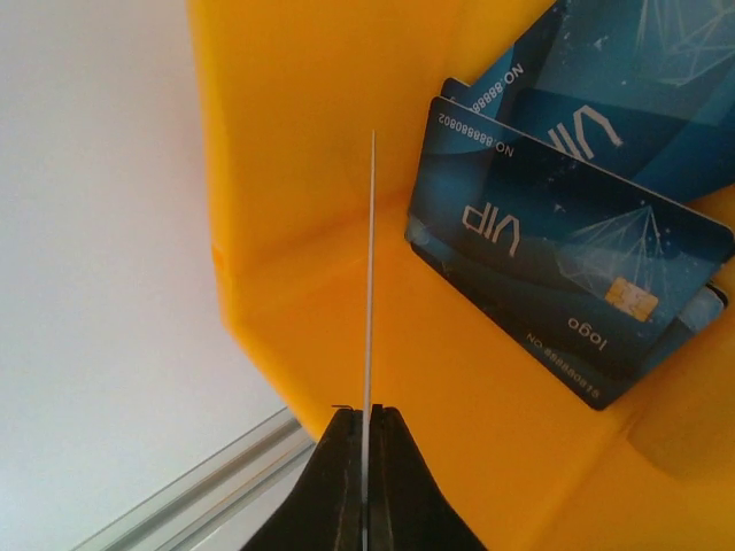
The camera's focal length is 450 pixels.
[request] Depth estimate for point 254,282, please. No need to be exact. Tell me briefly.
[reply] From the lens, point 254,282 is about 5 inches away.
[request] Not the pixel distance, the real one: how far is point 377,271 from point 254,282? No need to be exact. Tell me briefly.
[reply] Going straight from point 377,271 to point 254,282 covers 2 inches.
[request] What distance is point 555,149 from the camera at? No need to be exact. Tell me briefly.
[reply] In this image, the depth of point 555,149 is roughly 5 inches.
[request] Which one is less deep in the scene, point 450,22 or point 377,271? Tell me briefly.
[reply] Of point 450,22 and point 377,271, the shallower in depth is point 450,22.
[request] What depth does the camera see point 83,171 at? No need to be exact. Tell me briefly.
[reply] From the lens, point 83,171 is about 5 inches away.
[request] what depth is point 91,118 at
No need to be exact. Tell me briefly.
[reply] The range from the camera to point 91,118 is 5 inches.
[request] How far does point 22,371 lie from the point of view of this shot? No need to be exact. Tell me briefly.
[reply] Relative to the camera, point 22,371 sits at a depth of 6 inches.
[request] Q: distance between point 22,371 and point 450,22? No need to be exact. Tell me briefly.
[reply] The vector from point 22,371 to point 450,22 has a length of 7 inches.
